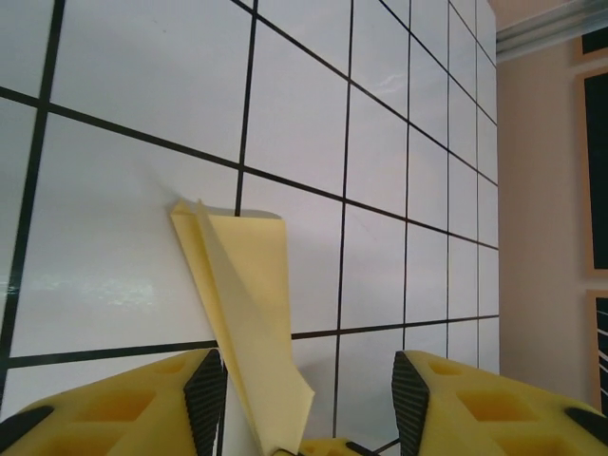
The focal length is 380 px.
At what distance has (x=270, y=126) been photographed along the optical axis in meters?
0.240

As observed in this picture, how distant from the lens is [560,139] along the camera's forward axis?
0.606m

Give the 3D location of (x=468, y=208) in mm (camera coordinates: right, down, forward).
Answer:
(218, -29, 491)

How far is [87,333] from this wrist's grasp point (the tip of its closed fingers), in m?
0.112

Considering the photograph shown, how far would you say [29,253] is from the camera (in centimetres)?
14.4

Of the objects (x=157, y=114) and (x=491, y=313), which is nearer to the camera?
(x=157, y=114)

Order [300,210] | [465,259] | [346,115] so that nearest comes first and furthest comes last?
[300,210] < [346,115] < [465,259]

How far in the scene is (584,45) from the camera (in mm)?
612

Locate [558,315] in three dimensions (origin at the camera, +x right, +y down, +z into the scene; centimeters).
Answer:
(38.7, 12.9, 56.2)

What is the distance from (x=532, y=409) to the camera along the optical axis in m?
0.063

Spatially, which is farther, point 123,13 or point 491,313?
point 491,313

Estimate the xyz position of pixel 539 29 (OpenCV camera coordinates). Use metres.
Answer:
(0.407, -0.344, 0.639)

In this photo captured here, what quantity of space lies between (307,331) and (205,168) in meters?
0.127

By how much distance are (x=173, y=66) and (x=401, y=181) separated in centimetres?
23.8

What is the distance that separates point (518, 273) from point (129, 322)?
2.003 feet

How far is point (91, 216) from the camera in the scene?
16.1cm

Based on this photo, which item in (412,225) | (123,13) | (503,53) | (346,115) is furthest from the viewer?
(503,53)

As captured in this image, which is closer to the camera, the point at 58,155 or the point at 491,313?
the point at 58,155

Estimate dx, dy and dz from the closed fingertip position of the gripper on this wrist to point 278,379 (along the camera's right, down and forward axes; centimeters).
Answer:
(-1.5, 5.1, 12.0)

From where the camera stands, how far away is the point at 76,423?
0.197 ft

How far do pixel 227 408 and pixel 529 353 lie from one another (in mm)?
547

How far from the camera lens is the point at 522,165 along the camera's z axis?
631mm

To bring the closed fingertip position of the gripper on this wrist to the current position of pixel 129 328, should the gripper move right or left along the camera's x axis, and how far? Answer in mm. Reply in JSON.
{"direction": "left", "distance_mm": 80}

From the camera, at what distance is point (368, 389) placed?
304mm

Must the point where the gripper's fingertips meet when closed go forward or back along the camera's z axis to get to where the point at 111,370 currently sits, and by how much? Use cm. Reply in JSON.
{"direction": "forward", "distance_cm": 7.0}

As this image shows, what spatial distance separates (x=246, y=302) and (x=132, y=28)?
0.151 m

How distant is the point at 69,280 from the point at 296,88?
7.24 inches
